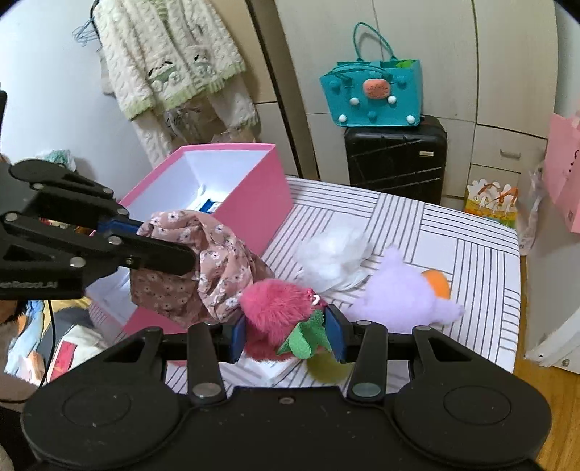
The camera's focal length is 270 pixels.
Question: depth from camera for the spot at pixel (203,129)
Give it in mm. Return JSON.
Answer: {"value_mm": 1408}

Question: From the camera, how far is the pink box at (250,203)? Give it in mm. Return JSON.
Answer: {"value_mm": 324}

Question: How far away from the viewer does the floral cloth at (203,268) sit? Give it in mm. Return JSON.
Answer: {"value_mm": 151}

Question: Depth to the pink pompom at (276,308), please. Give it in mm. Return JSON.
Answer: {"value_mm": 133}

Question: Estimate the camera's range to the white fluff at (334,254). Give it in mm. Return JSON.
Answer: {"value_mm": 267}

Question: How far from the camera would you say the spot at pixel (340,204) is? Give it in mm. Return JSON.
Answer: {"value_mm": 400}

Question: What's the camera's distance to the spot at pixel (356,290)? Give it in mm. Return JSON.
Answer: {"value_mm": 300}

